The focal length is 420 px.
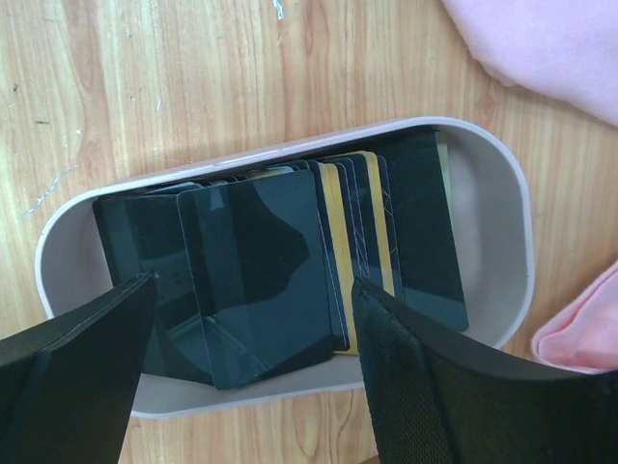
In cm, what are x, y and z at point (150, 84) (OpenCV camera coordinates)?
(-7.1, -6.6, 17.8)

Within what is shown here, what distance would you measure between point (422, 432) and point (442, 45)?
157 millimetres

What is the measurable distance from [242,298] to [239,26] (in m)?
0.115

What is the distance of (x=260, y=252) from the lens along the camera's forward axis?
0.165 metres

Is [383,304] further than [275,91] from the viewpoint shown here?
No

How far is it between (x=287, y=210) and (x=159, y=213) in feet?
0.163

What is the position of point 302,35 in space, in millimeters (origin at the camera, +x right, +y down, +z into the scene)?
(-3, -84, 177)

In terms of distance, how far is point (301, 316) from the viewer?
17.8 centimetres

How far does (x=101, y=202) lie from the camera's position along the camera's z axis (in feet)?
0.532

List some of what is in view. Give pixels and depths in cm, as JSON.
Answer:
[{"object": "oval pink-rimmed tray", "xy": [497, 193], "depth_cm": 16.9}]

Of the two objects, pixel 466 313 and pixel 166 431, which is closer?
pixel 466 313

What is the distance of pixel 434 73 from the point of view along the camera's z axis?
18.4cm

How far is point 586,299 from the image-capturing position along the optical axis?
0.642ft

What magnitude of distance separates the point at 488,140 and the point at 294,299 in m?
0.093

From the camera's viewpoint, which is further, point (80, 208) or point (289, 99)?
point (289, 99)

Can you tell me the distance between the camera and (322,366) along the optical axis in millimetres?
185

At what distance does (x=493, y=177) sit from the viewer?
0.545ft

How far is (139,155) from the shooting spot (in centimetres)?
18.6
